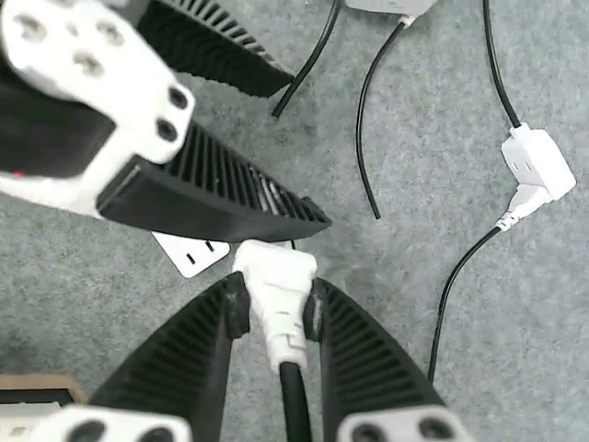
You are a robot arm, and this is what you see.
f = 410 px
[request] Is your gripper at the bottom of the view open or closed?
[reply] It is closed around a white connector.
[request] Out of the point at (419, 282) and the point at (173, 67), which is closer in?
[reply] point at (173, 67)
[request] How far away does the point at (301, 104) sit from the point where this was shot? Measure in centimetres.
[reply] 25.3
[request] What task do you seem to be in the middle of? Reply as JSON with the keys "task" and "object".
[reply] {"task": "handling a plug, probably to insert it into or remove it from a socket", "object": "white plug on a black cable"}
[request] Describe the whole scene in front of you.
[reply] Two black-and-white grippers are working over a grey, felt-like surface, and the lower one grips a white plug with a black cable. White sockets and several black cables lie on the surface, including a plug connected to a white socket on the right. Part of a brown-edged object is visible in the lower left corner.
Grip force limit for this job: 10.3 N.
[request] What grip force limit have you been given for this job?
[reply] The grip force limit is 10.3 N.
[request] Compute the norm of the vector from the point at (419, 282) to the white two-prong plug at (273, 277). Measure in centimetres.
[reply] 19.6
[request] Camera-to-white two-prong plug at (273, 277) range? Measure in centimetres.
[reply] 12.0
